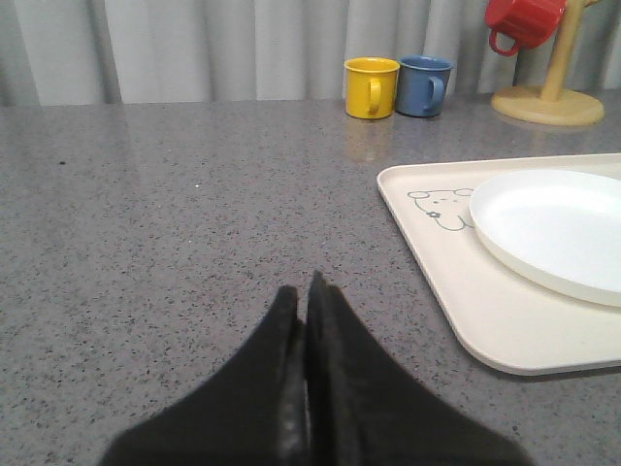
Question: The point at x=274, y=374 is how far from the camera? Answer in centimetres. No need to be exact. Write numbers in words.
Answer: Eight centimetres

Question: The plate located at x=558, y=228 is how far from the camera? Answer in centimetres. No need to be exact. Write numbers in words.
Answer: Forty-two centimetres

Question: The tray located at x=446, y=282 is how far from the camera? Answer in centimetres. No need to be exact. Write numbers in words.
Answer: Thirty-six centimetres

Question: The point at x=429, y=212 is how far from the camera? Answer in centimetres. No need to be exact. Write numbers in words.
Answer: Forty-four centimetres

Question: The point at x=239, y=379 is how far from the camera? Answer in centimetres. No need to be exact. Write numbers in words.
Answer: Eight centimetres

Question: The point at x=118, y=23 is how far from the camera? Answer in centimetres. No need to be exact. Write numbers in words.
Answer: Sixty-seven centimetres

